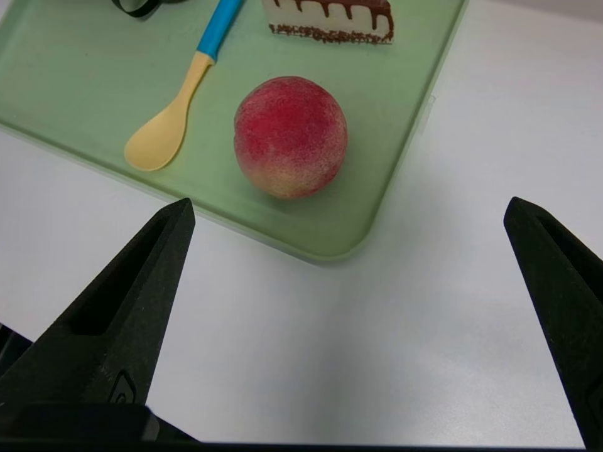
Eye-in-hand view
Depth of the peach seen at [289, 134] from the viewer?
around 22.9 cm
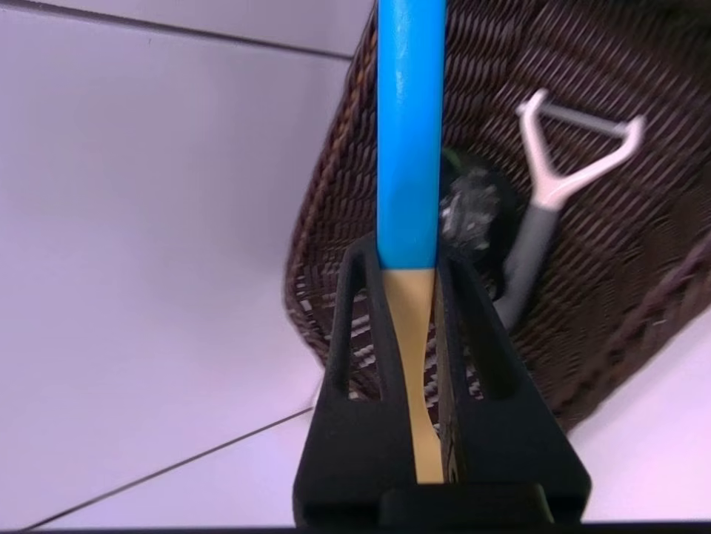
Depth of the white peeler seen at [565, 174] from the viewer?
around 27.9 cm
